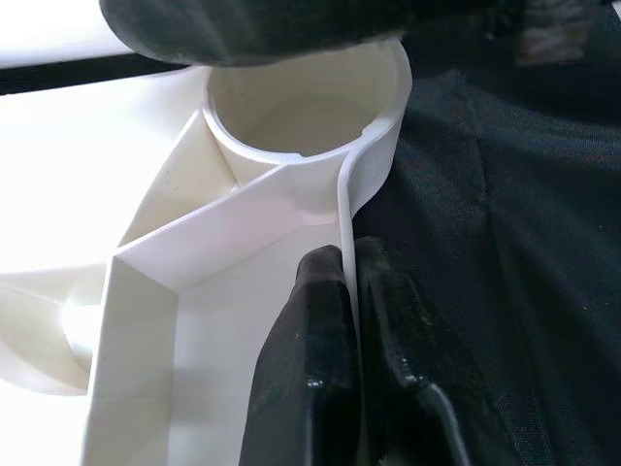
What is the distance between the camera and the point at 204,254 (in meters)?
0.128

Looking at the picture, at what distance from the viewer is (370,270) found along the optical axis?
0.069m

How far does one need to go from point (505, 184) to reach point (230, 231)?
0.092m

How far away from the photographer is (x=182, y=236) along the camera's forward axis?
117 millimetres

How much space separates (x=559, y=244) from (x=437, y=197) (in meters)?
0.040

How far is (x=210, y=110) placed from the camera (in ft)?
0.361

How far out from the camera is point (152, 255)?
4.76 inches

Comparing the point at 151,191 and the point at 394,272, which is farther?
the point at 151,191

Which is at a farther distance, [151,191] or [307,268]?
[151,191]

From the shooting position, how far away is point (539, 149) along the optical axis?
0.135 meters

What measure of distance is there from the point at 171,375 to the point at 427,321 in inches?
3.87

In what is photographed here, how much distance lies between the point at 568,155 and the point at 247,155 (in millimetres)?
108

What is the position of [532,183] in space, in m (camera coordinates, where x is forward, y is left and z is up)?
(0.131, -0.073, 0.016)

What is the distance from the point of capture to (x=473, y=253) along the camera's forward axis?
0.407 ft

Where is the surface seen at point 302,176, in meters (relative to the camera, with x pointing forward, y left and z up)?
(0.101, 0.003, 0.014)

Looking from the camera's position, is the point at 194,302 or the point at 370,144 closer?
the point at 370,144

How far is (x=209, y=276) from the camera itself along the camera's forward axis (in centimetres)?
13.0

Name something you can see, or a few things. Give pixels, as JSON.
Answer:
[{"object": "round corner socket", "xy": [301, 107]}]
